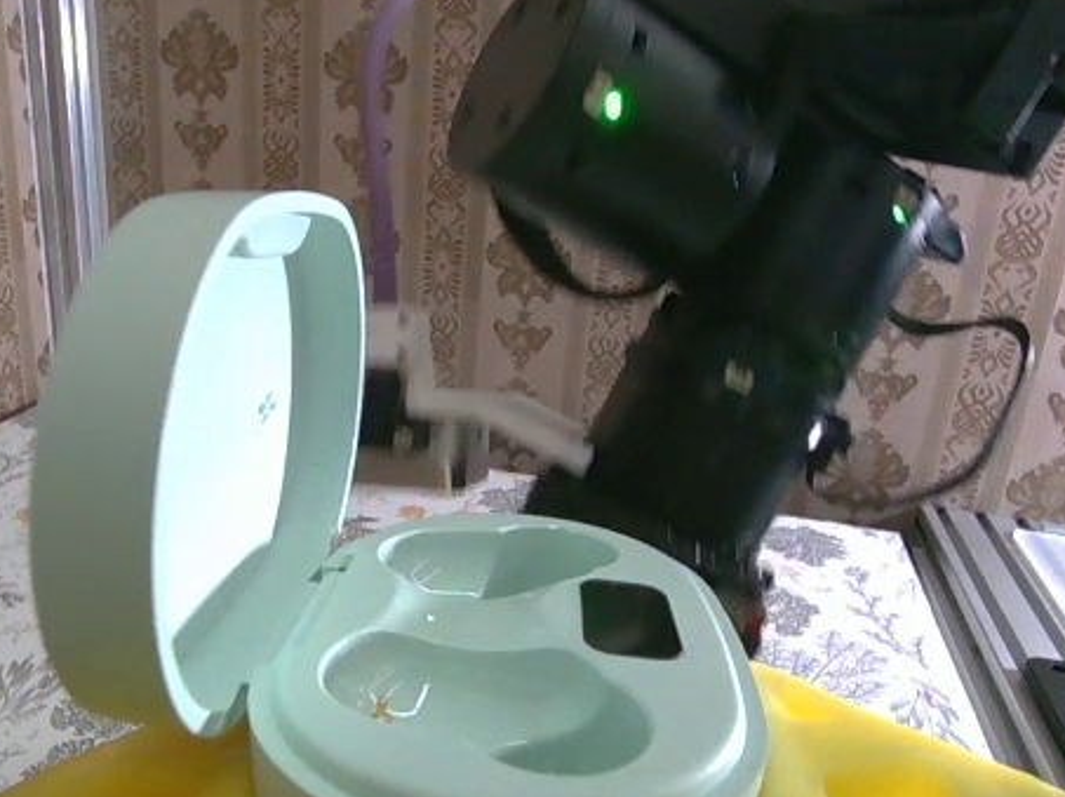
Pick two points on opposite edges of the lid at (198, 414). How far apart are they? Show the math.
Actual size ~ 4.4 cm
Edge pixels: (168, 721), (221, 193)
Size in the image = sqrt((221 - 168)**2 + (721 - 193)**2) = 531 px
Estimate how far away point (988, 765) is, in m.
0.075
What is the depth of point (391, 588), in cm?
9.1
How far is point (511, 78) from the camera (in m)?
0.209
